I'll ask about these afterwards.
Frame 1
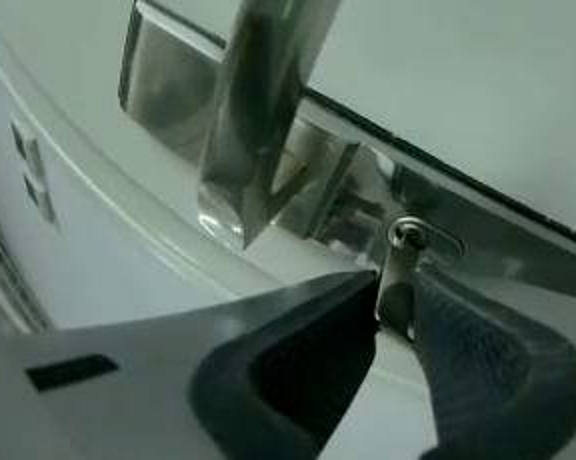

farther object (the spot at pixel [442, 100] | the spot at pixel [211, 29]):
the spot at pixel [211, 29]
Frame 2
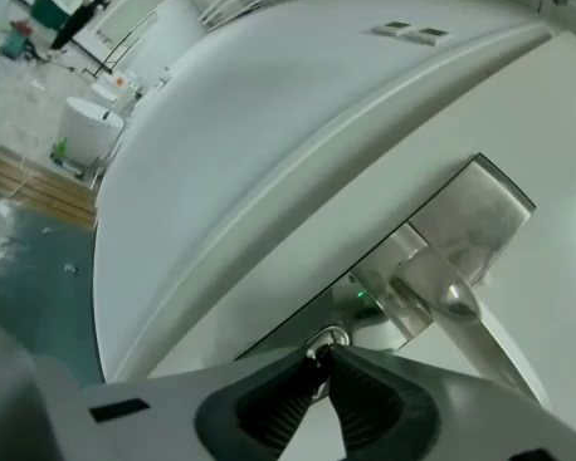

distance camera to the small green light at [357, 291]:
128 mm
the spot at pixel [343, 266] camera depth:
139 mm
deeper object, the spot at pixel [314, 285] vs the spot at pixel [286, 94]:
the spot at pixel [286, 94]
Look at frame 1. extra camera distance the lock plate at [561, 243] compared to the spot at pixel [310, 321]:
25 mm
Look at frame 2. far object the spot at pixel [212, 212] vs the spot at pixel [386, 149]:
the spot at pixel [212, 212]
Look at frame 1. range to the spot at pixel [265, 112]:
69 mm
